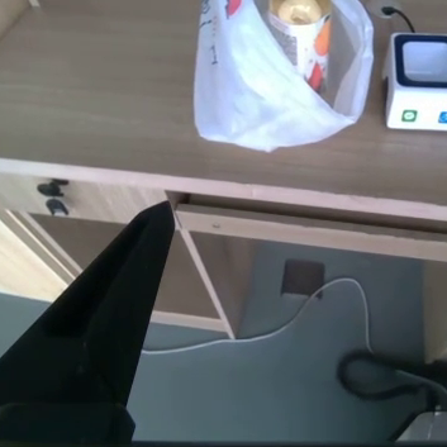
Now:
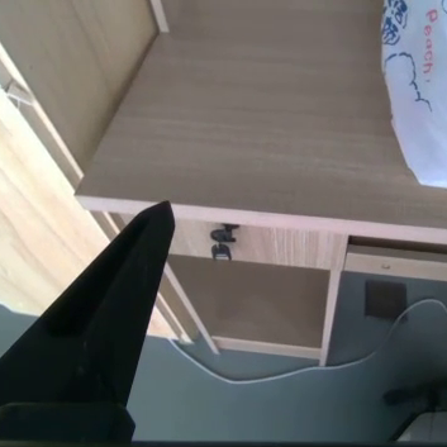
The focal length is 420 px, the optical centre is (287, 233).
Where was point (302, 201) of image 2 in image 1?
[108, 156]
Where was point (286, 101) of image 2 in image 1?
[127, 70]
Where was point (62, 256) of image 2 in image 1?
out of view
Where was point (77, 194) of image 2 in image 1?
out of view
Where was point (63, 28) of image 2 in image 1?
out of view
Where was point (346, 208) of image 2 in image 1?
[146, 162]
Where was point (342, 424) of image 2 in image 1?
[244, 393]
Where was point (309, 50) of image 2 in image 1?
[166, 24]
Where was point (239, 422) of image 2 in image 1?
[147, 389]
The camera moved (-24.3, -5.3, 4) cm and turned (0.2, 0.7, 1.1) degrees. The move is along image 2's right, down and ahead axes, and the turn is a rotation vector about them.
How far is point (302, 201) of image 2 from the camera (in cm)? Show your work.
Match in image 1: (108, 156)
Lens distortion: small
Without the rotation = (108, 156) rotated by (-0.2, -0.7, -1.1) degrees = (101, 161)
Shift in x = 101 − 302 = -201 px
Pixels from centre = 101 − 287 = -186 px
Depth = (focal length × move right − pixels from centre × move ahead) ÷ shift = (420 × (-24.3) − (-186) × 4) ÷ (-201) = (-10206 − (-744)) ÷ (-201) = -9462 ÷ (-201) = 47.1 cm
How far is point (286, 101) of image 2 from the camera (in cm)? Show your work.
Match in image 1: (127, 70)
Lens distortion: small
Without the rotation = (127, 70) rotated by (-0.2, -0.7, -1.1) degrees = (118, 74)
Shift in x = 118 − 286 = -168 px
Pixels from centre = 118 − 287 = -169 px
Depth = (focal length × move right − pixels from centre × move ahead) ÷ shift = (420 × (-24.3) − (-169) × 4) ÷ (-168) = (-10206 − (-676)) ÷ (-168) = -9530 ÷ (-168) = 56.7 cm
